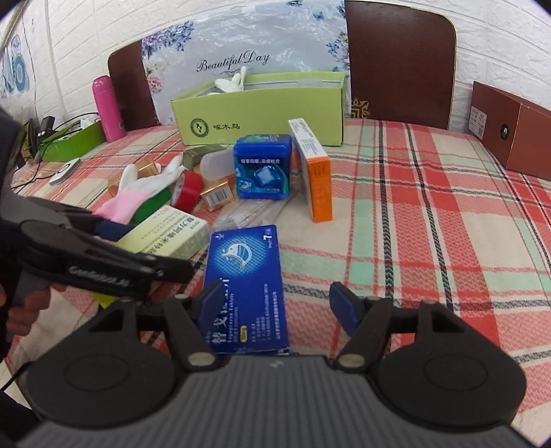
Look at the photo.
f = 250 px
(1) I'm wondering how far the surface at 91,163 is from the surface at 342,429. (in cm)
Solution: Around 62.6 cm, point to point.
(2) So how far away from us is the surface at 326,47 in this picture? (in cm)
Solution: The depth is 39.0 cm.
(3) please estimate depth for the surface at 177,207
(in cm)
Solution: Somewhere near 25.0 cm.
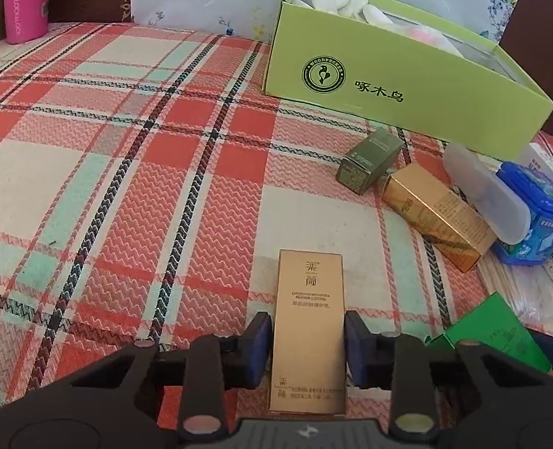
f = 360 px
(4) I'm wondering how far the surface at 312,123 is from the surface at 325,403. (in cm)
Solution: Around 22.6 cm, point to point.
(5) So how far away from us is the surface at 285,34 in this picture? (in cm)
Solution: The depth is 25.8 cm.
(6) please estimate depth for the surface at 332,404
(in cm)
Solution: Somewhere near 11.7 cm.
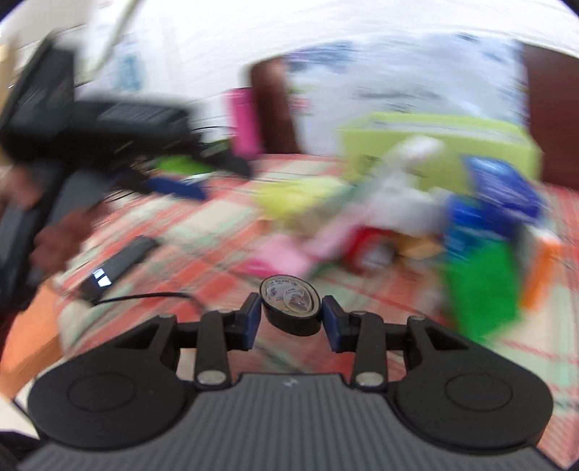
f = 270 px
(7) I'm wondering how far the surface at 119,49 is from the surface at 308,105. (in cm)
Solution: Around 131.2 cm, point to point.
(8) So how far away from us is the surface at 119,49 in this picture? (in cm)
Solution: The depth is 99.7 cm.
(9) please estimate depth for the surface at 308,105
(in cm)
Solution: Somewhere near 55.4 cm.
